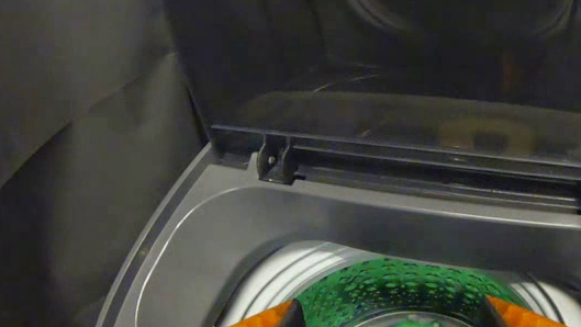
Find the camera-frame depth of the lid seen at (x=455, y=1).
I'd estimate 141 mm.
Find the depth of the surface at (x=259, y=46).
I'd estimate 218 mm.
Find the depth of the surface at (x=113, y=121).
I'd estimate 593 mm.
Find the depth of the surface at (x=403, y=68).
I'd estimate 184 mm.
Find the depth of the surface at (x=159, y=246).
I'd estimate 250 mm.
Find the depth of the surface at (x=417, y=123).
I'd estimate 208 mm.
